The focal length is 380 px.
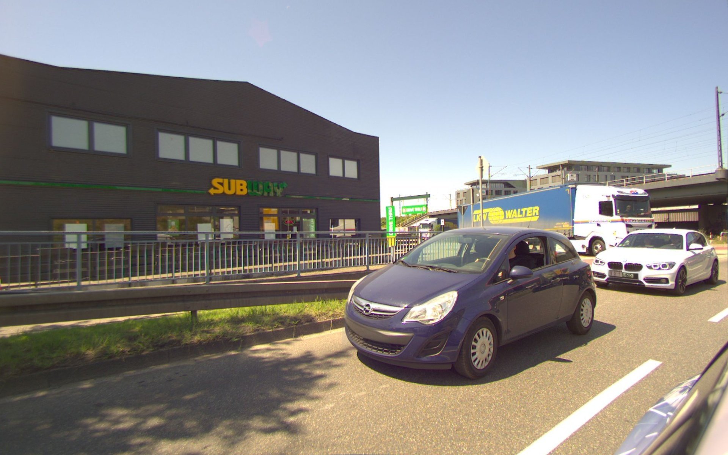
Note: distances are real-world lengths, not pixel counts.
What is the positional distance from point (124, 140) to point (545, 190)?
23.4 meters

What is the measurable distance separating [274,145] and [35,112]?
905 centimetres

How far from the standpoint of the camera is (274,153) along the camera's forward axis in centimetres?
1884

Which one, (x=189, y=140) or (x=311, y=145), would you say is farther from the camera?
(x=311, y=145)

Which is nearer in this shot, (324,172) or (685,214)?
(324,172)

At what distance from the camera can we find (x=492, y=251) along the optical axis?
4292mm

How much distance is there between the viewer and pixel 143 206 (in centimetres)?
1452

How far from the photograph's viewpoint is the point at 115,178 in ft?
45.9

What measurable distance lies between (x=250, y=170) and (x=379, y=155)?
359 inches

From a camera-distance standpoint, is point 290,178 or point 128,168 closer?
point 128,168

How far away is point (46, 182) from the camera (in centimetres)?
1260

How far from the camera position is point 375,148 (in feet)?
77.9

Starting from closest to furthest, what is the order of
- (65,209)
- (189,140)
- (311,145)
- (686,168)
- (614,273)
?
(614,273) → (65,209) → (189,140) → (311,145) → (686,168)

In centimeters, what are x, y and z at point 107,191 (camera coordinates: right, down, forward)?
(-922, -111, 1381)

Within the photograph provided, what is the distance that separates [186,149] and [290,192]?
17.3 feet

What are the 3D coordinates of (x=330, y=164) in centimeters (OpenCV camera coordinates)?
(-160, -320, 2139)

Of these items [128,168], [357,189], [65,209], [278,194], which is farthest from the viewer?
[357,189]

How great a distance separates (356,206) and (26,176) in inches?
583

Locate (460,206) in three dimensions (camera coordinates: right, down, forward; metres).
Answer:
(7.63, -1.23, 28.21)

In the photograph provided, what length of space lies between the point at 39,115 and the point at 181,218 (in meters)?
6.04

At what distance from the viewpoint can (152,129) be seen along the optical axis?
14877 millimetres

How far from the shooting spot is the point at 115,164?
13953 millimetres

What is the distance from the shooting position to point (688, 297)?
7.73m
